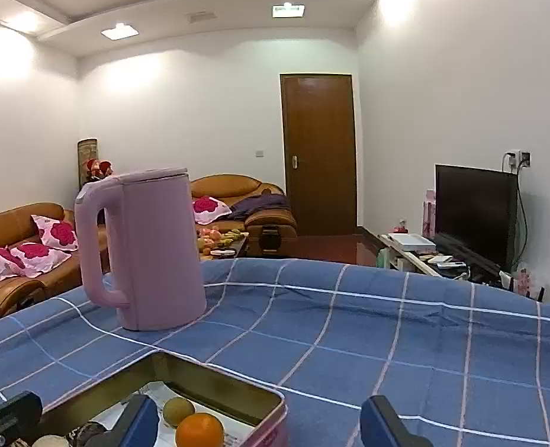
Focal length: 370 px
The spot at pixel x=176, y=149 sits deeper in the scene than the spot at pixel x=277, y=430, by 4.1 metres.
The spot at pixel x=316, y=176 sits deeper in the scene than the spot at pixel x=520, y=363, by 4.2 metres.
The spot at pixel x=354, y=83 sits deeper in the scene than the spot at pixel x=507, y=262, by 3.0 metres.
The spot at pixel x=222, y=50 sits 4.2 metres from the camera.
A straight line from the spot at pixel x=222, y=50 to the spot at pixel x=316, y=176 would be 2.0 metres long.
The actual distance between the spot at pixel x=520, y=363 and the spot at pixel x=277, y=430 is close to 0.3 metres.
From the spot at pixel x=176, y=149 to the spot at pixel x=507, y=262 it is 3.9 metres.
